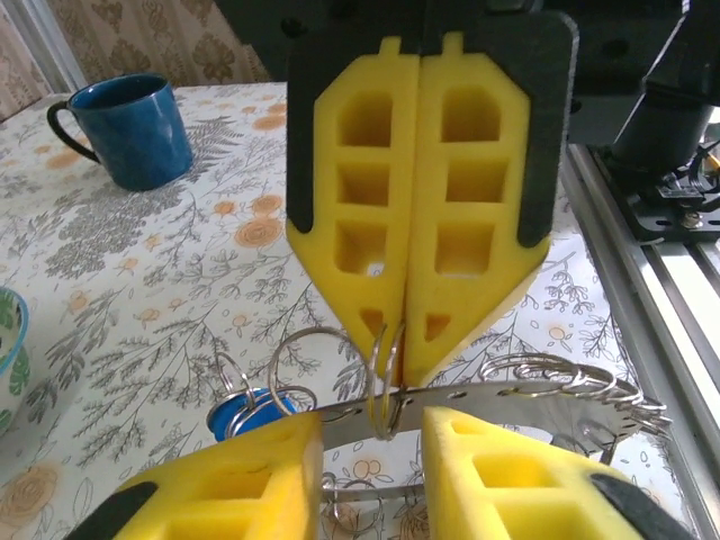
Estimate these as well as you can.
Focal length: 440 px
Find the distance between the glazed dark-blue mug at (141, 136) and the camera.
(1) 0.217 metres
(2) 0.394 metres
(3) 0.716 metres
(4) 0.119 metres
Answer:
2
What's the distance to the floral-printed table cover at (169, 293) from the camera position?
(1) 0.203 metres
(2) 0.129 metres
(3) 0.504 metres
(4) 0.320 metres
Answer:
4
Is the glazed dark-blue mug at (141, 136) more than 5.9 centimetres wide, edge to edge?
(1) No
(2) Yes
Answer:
2
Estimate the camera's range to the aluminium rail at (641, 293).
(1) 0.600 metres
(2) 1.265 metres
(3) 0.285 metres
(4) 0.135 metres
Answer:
3
